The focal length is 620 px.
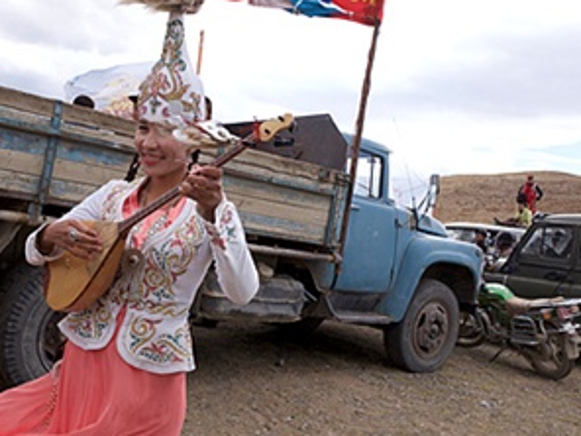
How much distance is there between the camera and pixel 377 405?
5534mm

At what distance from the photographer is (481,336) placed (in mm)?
8710

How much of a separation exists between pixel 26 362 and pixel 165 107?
2.57 metres

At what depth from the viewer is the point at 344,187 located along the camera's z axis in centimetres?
608

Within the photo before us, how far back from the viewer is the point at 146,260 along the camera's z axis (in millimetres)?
1806

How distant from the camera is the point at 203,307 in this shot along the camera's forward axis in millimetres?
4752

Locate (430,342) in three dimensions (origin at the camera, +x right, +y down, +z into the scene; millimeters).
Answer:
(1509, 1382, 7101)

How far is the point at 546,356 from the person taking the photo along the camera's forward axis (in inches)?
310

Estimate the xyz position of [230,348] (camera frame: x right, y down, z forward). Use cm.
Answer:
(-67, 143, 669)

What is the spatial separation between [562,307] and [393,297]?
2422mm

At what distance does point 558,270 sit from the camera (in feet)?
32.3

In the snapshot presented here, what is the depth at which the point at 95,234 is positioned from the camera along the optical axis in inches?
71.5

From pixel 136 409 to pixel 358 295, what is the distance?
5.03 metres

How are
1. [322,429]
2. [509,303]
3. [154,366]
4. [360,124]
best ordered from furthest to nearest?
1. [509,303]
2. [360,124]
3. [322,429]
4. [154,366]

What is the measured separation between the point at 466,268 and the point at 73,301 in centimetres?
633

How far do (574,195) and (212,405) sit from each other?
111 feet

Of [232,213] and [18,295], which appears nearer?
[232,213]

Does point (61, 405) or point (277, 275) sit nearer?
point (61, 405)

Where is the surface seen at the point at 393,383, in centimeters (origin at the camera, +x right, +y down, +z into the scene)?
(99, 166, 634)

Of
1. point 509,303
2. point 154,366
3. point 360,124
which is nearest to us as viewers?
point 154,366

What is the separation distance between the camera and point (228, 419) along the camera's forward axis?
14.9 feet

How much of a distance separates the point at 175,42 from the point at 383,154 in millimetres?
4918

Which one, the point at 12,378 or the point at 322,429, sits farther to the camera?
the point at 322,429
